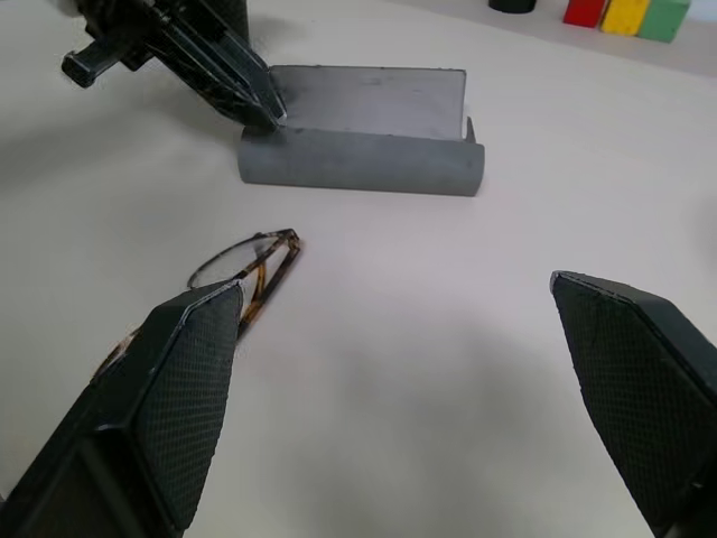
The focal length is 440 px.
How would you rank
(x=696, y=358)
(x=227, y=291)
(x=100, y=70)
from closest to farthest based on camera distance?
(x=696, y=358), (x=227, y=291), (x=100, y=70)

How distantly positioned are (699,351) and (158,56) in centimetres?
26.0

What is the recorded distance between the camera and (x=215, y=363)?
8.4cm

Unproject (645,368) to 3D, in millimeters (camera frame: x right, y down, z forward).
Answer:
(46, 16, 69)

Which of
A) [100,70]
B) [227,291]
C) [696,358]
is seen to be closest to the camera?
[696,358]

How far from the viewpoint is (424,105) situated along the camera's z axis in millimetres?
289

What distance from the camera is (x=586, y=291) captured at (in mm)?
87

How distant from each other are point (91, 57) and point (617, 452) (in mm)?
259

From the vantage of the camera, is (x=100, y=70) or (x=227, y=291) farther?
(x=100, y=70)

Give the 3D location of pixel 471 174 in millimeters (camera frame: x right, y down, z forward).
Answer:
(75, -59, 279)

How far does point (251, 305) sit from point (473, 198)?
0.16 meters

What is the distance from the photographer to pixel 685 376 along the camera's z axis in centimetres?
6.1

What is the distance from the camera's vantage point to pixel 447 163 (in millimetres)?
278

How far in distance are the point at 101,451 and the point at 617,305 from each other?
0.08 m

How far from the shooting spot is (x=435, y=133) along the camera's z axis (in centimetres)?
28.4

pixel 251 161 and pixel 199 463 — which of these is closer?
pixel 199 463

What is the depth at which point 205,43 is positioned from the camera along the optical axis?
0.776 ft

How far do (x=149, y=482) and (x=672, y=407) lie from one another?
7.5 centimetres

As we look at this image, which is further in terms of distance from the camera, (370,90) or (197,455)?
(370,90)

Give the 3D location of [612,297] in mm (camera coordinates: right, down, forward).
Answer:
(47, 5, 79)

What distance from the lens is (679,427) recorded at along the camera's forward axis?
2.43 inches

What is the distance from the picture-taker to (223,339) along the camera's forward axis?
0.295 ft

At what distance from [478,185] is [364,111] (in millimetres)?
88
